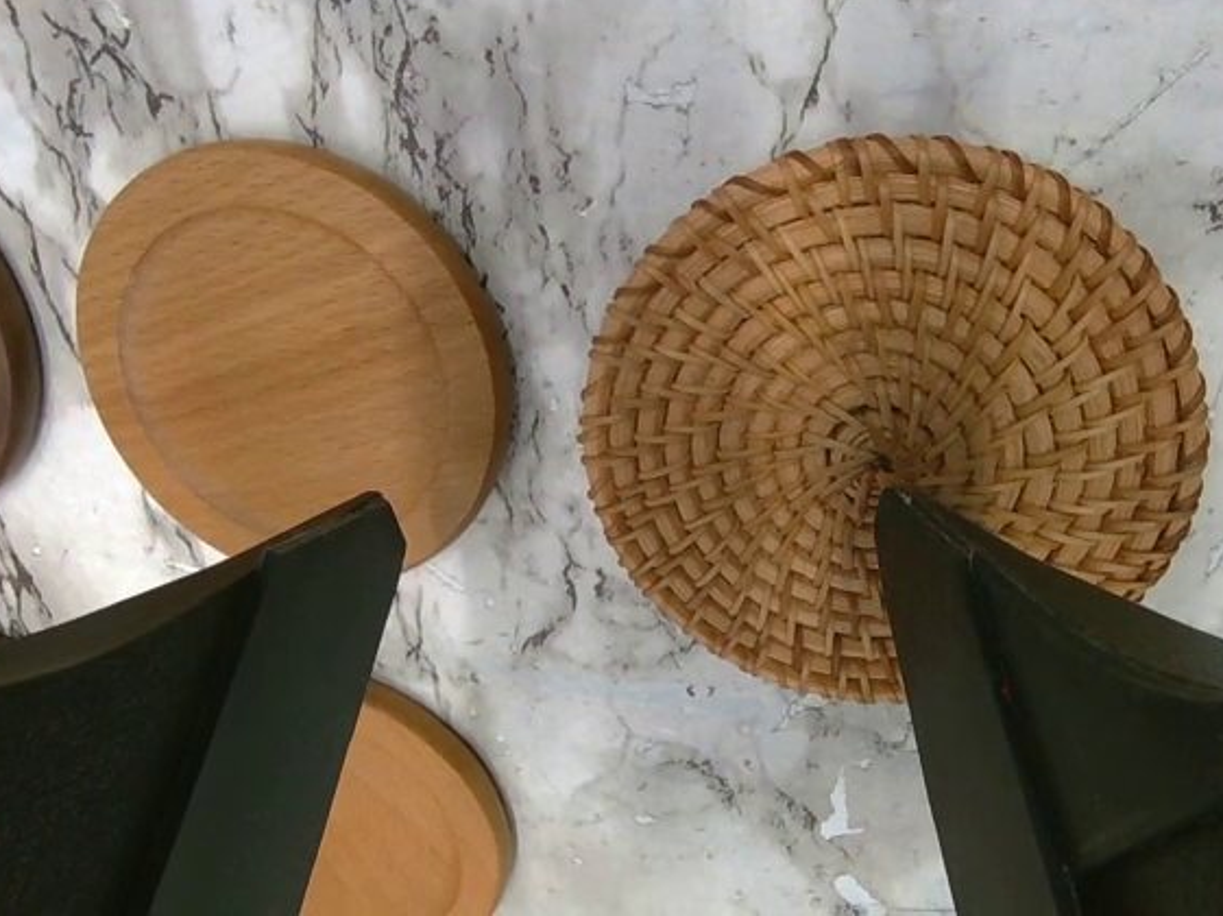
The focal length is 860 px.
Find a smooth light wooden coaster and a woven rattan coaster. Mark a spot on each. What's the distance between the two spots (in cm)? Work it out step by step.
Smooth light wooden coaster: at (288, 336), depth ≈ 16.2 cm
Woven rattan coaster: at (879, 315), depth ≈ 14.3 cm
Gap across the image ≈ 10.8 cm
Depth gap = 16.2 − 14.3 = 1.9 cm
Total distance = √(gap across the image² + depth gap²) = √(10.8² + 1.9²) = 11.0 cm
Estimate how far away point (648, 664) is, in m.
0.182
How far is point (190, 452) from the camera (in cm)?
17.5
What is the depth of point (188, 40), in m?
0.151
